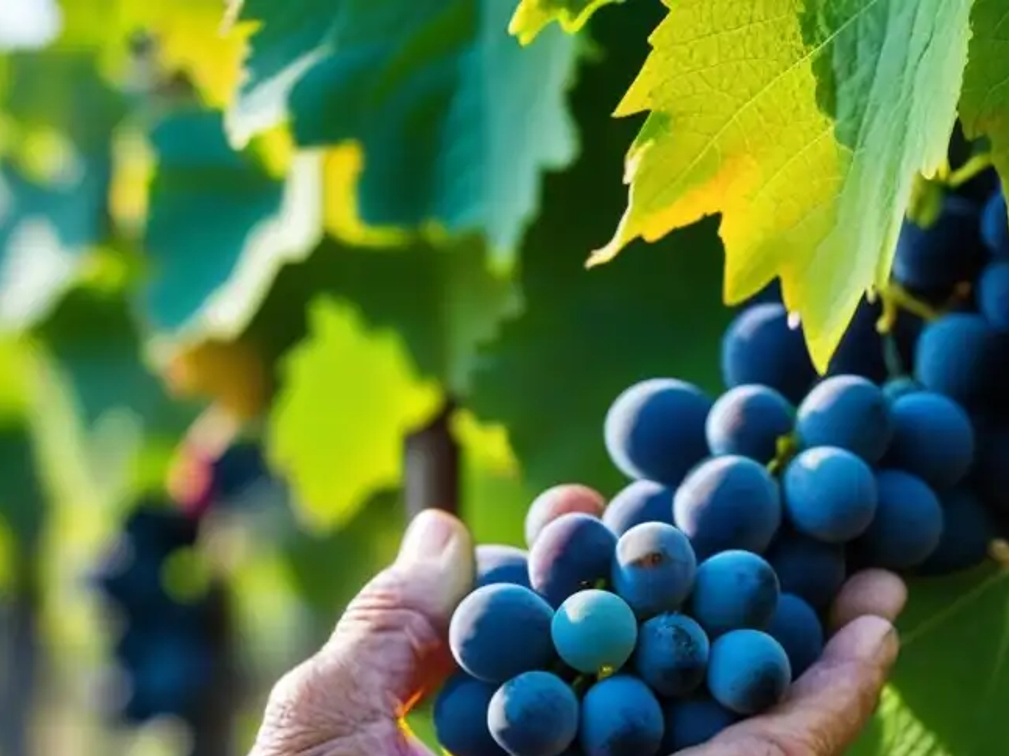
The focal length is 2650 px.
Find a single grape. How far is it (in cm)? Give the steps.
Pixel: (729, 507)
Opposite edges: (676, 513), (778, 501)
Span in pixels = sqrt((778 - 676)^2 + (513 - 501)^2) = 103 px
Actual span: about 1.8 cm
Distance = focal length * actual span / span in pixels = 2650 * 1.8 / 103 = 46.3 cm
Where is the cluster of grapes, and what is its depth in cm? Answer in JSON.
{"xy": [760, 512], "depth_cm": 46.8}
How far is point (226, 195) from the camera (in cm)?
72.3
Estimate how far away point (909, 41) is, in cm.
43.1
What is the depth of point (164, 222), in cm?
72.6
